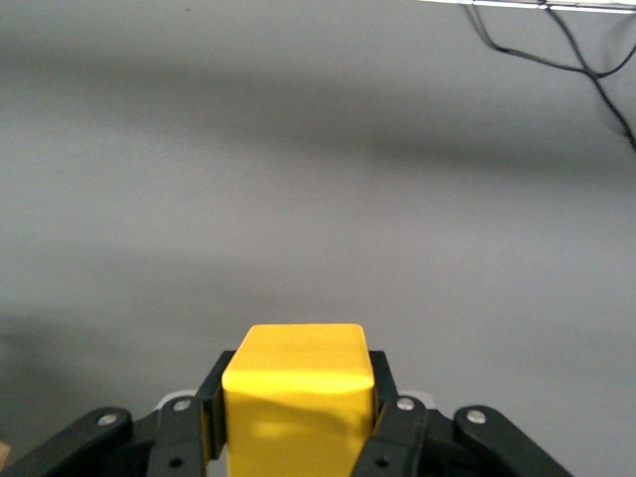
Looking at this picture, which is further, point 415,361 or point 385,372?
point 415,361

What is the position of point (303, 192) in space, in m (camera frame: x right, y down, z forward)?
(-0.022, -0.062, 0.501)

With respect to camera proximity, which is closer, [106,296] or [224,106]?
[224,106]

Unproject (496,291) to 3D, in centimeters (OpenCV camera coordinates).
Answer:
(22.8, 6.7, 49.7)

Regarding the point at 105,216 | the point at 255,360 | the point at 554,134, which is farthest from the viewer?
the point at 105,216

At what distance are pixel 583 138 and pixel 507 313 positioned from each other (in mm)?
238

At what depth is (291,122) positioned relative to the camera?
1.617ft

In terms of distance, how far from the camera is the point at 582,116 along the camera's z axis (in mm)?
468

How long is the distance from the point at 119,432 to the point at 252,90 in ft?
1.503

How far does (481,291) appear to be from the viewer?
0.499 meters

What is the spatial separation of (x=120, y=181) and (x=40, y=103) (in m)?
0.150

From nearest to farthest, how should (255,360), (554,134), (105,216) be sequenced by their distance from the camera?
(255,360), (554,134), (105,216)

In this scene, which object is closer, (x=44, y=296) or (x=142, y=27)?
(x=142, y=27)

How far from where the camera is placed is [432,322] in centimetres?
50.8

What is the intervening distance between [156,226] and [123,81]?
19.4 cm

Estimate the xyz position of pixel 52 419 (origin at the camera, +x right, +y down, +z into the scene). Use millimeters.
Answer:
(-398, 267, 565)

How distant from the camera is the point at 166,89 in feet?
1.639

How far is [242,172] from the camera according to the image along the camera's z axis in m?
0.504

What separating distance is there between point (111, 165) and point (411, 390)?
0.507 m

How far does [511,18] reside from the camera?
463 mm

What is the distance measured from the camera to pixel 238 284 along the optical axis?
52.1 cm

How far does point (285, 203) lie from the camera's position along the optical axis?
504 millimetres

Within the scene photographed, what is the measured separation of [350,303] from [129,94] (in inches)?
15.81
